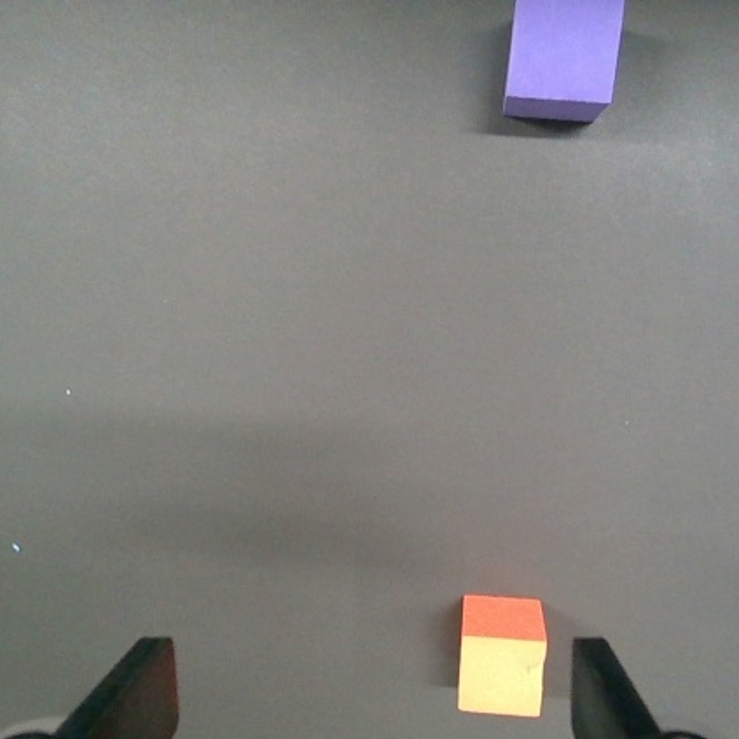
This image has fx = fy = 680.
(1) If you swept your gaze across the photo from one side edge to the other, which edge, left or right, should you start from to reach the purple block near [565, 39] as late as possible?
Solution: Left.
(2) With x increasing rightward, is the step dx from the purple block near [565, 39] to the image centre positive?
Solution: No.
